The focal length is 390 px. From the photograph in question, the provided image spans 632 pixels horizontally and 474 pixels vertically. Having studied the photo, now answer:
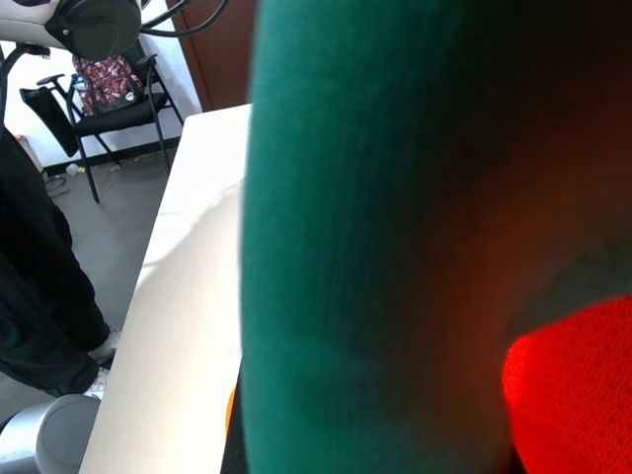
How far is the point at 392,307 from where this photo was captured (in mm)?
68

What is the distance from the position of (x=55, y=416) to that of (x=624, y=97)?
0.493 metres

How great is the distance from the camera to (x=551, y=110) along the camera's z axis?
6.1 centimetres

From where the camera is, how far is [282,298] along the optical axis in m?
0.066

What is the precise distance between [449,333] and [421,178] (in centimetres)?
3.3

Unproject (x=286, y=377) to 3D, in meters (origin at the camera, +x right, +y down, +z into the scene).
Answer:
(-0.004, 0.025, 0.069)

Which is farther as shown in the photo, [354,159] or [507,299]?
[507,299]

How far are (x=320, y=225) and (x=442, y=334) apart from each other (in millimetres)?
34

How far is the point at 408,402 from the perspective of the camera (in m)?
0.072

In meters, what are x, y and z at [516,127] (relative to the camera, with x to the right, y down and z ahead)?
(0.033, -0.017, 0.061)

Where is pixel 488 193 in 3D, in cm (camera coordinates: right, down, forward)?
(3.0, -0.7, 6.6)

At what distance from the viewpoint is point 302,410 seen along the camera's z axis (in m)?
0.069

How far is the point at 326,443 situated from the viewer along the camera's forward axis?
69mm

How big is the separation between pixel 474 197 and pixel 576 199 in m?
0.025

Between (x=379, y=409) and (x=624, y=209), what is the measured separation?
2.43 inches

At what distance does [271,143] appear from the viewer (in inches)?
2.43

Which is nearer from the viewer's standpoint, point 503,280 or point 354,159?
point 354,159

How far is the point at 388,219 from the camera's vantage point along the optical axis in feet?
0.206

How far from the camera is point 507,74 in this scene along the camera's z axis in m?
0.056

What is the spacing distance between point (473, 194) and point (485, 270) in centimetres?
2.0
